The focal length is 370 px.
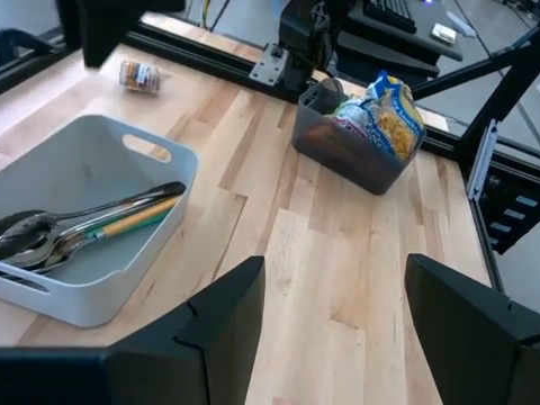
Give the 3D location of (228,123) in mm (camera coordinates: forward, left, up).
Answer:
(608, 66, 130)

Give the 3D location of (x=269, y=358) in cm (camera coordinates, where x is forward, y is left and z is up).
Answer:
(35.2, 0.0, -15.1)

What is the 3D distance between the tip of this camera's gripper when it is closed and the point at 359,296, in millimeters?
341

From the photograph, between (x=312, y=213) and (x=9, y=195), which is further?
(x=312, y=213)

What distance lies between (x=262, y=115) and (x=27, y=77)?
0.35 metres

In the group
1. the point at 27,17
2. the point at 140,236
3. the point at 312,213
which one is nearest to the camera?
the point at 140,236

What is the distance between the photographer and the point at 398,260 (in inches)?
18.90

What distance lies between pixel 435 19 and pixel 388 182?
938 millimetres

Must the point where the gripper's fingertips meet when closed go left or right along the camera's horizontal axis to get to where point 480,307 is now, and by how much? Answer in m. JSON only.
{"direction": "right", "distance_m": 0.021}

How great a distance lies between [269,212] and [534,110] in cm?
414.2

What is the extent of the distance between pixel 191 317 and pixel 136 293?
1.082ft

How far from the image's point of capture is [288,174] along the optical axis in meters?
0.55

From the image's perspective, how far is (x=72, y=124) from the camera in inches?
15.72

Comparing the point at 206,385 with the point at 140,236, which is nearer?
the point at 206,385

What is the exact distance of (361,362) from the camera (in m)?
0.37

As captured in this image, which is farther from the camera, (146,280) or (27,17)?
(27,17)

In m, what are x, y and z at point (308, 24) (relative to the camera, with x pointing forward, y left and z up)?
(0.591, -0.064, 0.291)

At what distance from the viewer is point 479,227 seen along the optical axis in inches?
22.55

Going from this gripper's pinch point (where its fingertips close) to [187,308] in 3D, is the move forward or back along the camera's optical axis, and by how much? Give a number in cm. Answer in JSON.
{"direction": "back", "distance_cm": 3.5}

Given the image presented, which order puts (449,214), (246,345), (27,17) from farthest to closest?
(27,17), (449,214), (246,345)

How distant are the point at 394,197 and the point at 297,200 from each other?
0.17m

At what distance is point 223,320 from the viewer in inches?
2.70

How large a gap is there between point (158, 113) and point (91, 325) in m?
0.35

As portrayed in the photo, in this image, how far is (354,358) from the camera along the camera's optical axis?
14.53 inches

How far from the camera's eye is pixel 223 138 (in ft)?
1.89

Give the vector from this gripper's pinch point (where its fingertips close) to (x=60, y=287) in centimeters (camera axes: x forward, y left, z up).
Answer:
(17.2, 17.4, -4.2)

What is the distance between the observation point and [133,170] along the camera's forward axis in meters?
0.45
